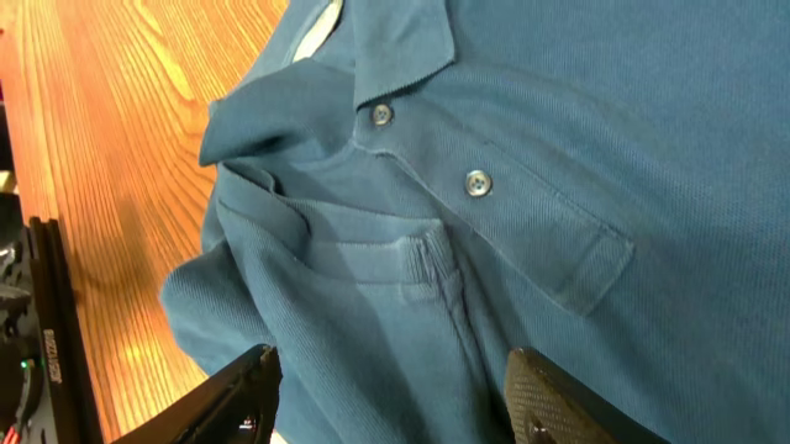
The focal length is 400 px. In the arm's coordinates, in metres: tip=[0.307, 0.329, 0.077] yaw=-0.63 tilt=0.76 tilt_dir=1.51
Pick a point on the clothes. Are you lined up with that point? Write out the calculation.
Clothes: pixel (580, 111)
Spot straight below the gripper: (470, 342)
Error right in the picture ≈ 0.045 m
Error up in the picture ≈ 0.093 m
Picture right, in the arm's axes = (cos(yaw), sin(yaw)) = (cos(-0.63), sin(-0.63)) = (0.808, -0.589)
Picture up, in the arm's axes = (-sin(yaw), cos(yaw)) = (0.589, 0.808)
Move = error right · picture right + error up · picture up = 0.045 · (0.808, -0.589) + 0.093 · (0.589, 0.808) = (0.091, 0.049) m
Goal = tip + move = (0.307, 0.329) + (0.091, 0.049) = (0.398, 0.378) m
Length of the move = √(0.091² + 0.049²) = 0.103 m
Lined up (within 0.02 m)? 0.103 ≥ 0.02, so no
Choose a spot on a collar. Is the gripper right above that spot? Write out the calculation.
Collar: pixel (395, 49)
Spot straight below the gripper: (470, 342)
Error right in the picture ≈ -0.034 m
Error up in the picture ≈ 0.137 m
Picture right, in the arm's axes = (cos(yaw), sin(yaw)) = (cos(-0.63), sin(-0.63)) = (0.808, -0.589)
Picture up, in the arm's axes = (-sin(yaw), cos(yaw)) = (0.589, 0.808)
Move = error right · picture right + error up · picture up = -0.034 · (0.808, -0.589) + 0.137 · (0.589, 0.808) = (0.053, 0.131) m
Goal = tip + move = (0.307, 0.329) + (0.053, 0.131) = (0.360, 0.460) m
Length of the move = √(0.053² + 0.131²) = 0.141 m
Lined up (within 0.02 m)? 0.141 ≥ 0.02, so no
